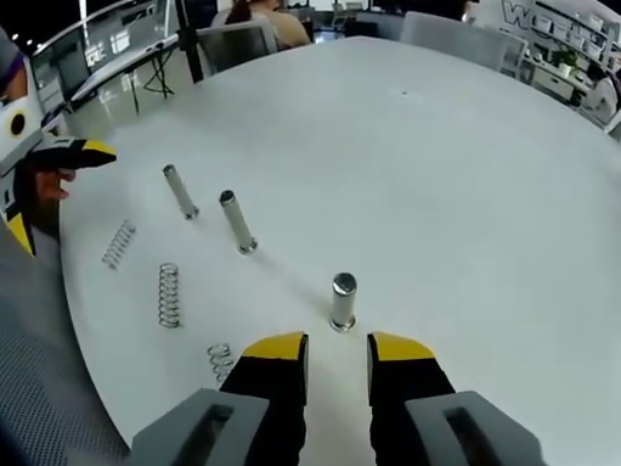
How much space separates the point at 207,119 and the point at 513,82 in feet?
3.092

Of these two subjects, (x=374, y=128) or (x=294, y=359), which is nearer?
(x=294, y=359)

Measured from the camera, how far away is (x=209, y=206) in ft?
0.802

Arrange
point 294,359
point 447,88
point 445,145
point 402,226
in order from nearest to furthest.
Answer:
point 294,359
point 402,226
point 445,145
point 447,88

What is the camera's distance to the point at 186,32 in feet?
1.651

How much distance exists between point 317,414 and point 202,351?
88 millimetres

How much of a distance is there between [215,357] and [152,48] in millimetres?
568

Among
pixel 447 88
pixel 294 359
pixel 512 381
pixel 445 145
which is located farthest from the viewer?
pixel 447 88

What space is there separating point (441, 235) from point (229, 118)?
1.158ft

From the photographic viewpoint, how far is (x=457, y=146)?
28.6 cm

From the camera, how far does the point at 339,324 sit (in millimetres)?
156

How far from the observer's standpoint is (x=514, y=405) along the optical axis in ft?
0.335

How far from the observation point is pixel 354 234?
0.209m

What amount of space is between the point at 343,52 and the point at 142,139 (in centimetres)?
61.7

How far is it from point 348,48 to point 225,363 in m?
0.920

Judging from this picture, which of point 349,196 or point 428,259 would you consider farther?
point 349,196

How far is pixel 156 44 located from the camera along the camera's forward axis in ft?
1.159

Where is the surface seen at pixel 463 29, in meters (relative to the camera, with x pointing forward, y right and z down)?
(0.651, 0.600, -0.817)

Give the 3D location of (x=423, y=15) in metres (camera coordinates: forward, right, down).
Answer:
(0.728, 0.467, -0.937)

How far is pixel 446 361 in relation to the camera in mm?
135

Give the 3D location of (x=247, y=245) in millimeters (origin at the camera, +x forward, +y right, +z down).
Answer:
(203, -51, 10)

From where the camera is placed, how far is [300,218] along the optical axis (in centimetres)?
22.4

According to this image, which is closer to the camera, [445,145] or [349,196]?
[349,196]
